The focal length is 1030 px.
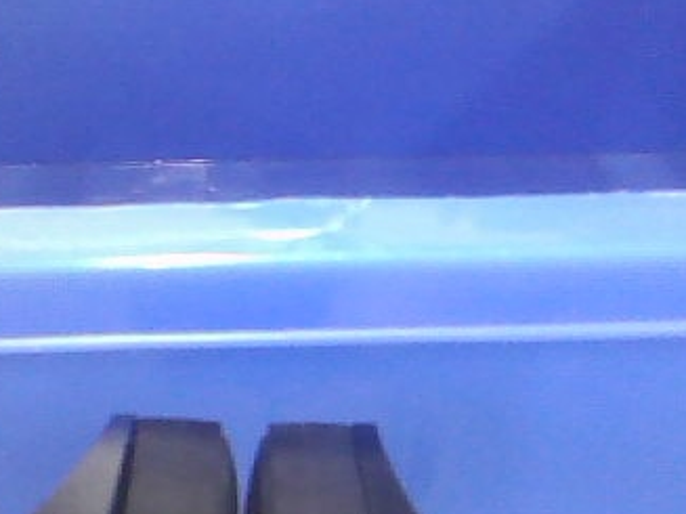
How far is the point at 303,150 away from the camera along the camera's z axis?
1.641ft

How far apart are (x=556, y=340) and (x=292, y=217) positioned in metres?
0.045

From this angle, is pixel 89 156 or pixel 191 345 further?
pixel 89 156

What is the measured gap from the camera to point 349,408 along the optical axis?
6.39 inches

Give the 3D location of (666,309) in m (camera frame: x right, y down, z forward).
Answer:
(0.044, 0.007, 0.151)

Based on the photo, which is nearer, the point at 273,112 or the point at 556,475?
the point at 556,475

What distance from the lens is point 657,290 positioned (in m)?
0.155

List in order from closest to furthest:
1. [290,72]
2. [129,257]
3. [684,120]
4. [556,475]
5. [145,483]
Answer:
1. [145,483]
2. [129,257]
3. [556,475]
4. [290,72]
5. [684,120]

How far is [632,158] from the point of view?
524 millimetres

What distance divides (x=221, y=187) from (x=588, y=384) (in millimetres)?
336

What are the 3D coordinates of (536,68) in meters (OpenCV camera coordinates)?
(0.088, -0.087, 0.494)

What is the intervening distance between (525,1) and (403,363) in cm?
35.4

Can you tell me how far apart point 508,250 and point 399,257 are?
0.052 ft

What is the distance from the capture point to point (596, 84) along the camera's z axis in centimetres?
50.4

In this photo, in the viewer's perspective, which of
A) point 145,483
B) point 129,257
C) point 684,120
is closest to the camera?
point 145,483

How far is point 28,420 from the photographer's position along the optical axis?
0.156m

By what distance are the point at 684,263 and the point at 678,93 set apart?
38.2cm

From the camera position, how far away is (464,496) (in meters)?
0.184

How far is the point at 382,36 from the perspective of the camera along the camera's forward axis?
0.477 m

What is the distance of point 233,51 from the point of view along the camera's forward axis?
46.8cm

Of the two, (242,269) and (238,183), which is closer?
(242,269)

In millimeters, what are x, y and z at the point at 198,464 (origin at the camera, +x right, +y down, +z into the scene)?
(-15, 22, 108)
